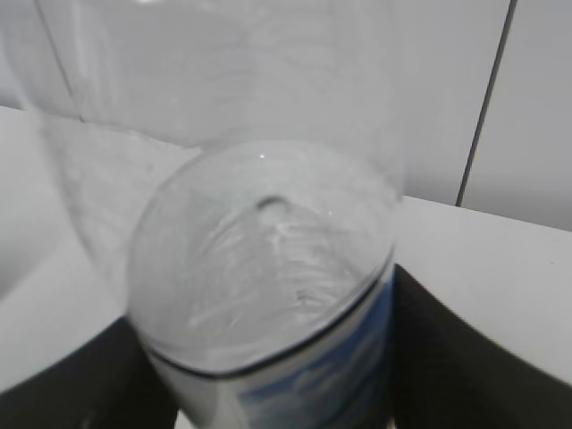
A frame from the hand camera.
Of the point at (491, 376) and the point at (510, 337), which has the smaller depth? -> point at (491, 376)
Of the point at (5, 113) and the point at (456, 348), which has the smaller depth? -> point at (456, 348)
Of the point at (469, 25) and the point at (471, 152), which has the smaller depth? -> point at (469, 25)
